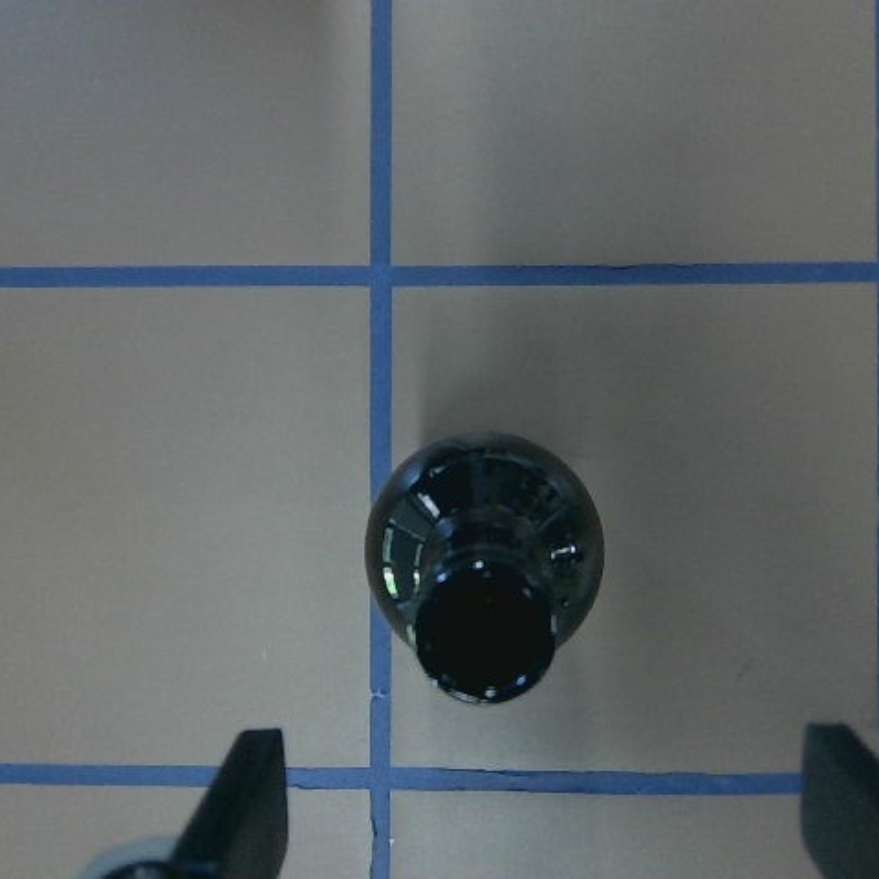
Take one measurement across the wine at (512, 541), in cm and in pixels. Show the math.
Physical size ≈ 7.1 cm
Endpoints: (395, 628), (585, 487)
Size in the image = √((585 - 395)² + (628 - 487)²) = 237 px
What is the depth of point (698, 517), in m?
0.402
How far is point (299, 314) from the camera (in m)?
0.405
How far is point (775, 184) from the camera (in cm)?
40.2
